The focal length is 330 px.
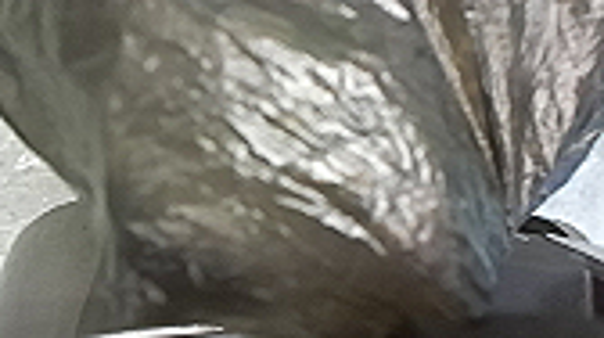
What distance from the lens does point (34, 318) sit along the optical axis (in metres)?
0.20

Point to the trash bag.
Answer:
(314, 134)
